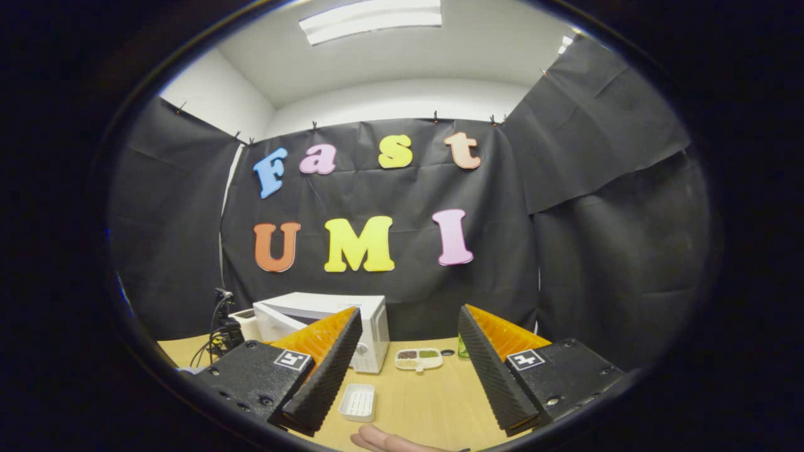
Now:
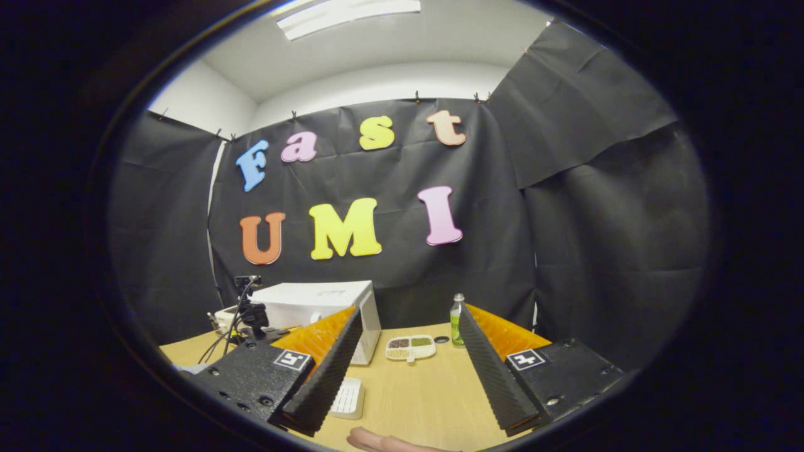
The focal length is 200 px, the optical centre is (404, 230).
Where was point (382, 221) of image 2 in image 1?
[397, 240]
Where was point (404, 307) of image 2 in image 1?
[414, 321]
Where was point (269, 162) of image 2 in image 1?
[287, 171]
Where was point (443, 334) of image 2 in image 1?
[449, 348]
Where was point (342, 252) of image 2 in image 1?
[355, 267]
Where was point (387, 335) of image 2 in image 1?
[396, 347]
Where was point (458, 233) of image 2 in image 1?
[469, 255]
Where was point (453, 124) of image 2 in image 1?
[469, 147]
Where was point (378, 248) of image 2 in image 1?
[391, 265]
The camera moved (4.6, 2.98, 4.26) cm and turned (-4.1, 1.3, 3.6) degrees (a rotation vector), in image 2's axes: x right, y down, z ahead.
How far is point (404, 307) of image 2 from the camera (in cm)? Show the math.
In image 1: (414, 321)
Lens distortion: too large to triangulate
Estimated depth: about 83.3 cm
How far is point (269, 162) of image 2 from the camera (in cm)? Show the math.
In image 1: (287, 171)
Lens distortion: too large to triangulate
Estimated depth: about 90.8 cm
